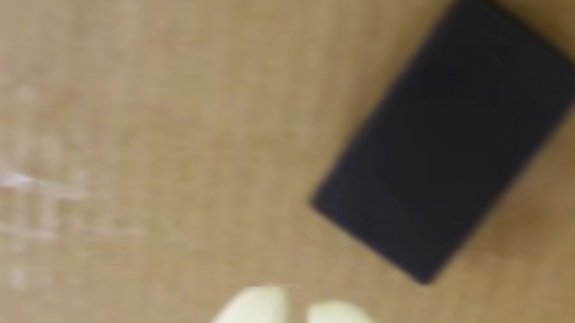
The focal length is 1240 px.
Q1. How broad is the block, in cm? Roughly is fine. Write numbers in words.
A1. two centimetres

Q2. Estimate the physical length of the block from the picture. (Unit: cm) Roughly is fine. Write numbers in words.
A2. four centimetres

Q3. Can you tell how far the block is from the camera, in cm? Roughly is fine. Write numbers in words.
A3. eighteen centimetres

